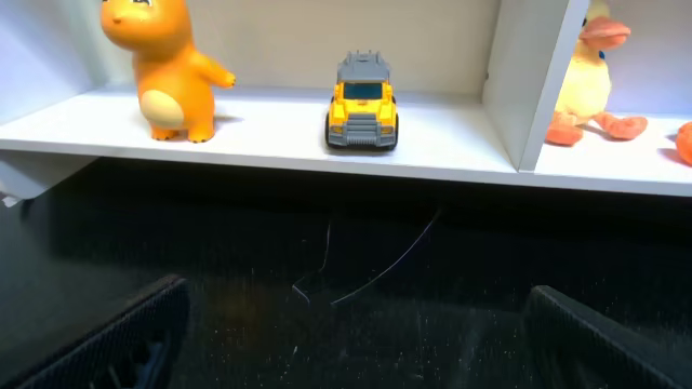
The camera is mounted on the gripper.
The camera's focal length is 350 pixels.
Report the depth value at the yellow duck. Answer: 316 mm
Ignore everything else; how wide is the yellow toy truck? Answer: 52 mm
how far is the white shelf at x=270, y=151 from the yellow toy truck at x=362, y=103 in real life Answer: 93 mm
